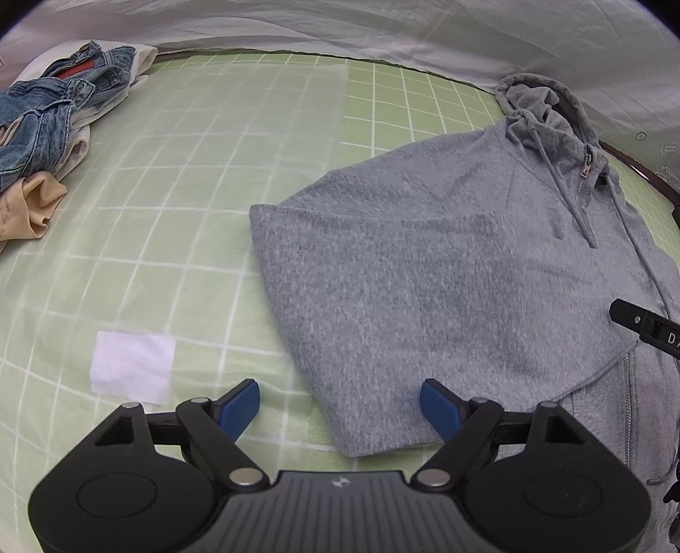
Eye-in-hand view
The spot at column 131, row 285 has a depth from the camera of 17 centimetres.
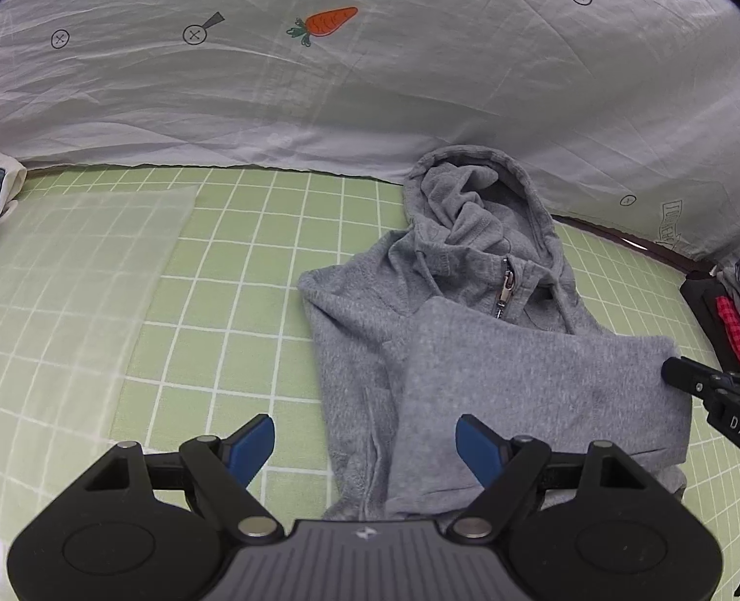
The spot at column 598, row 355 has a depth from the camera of 20 centimetres.
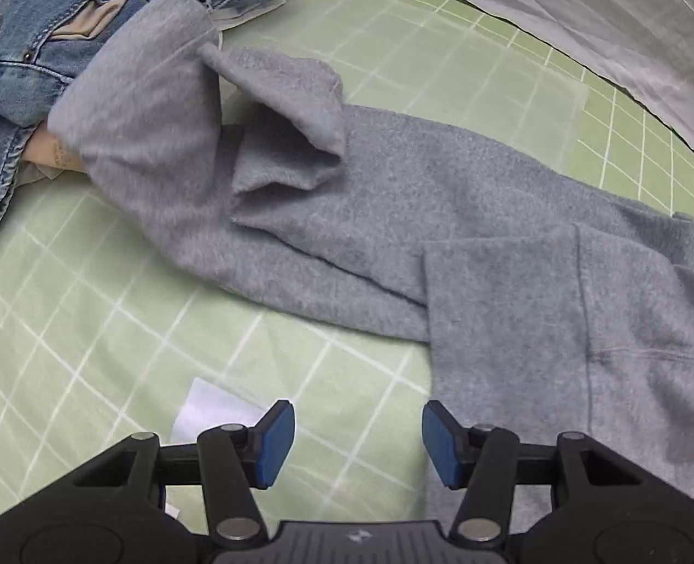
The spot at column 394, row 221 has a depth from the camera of 23 centimetres.
